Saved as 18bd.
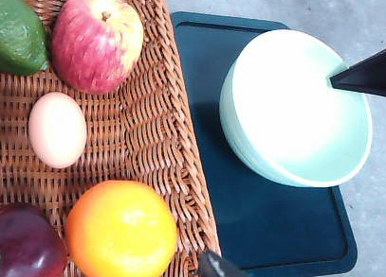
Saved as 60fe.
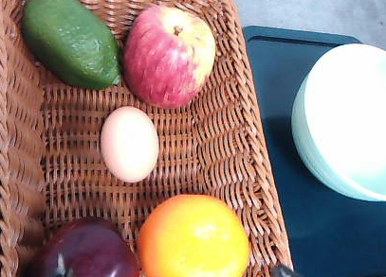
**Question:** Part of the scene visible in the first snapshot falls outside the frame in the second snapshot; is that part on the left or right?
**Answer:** right

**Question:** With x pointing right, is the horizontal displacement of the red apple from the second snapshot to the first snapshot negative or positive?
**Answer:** negative

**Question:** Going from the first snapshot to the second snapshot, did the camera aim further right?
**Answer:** no

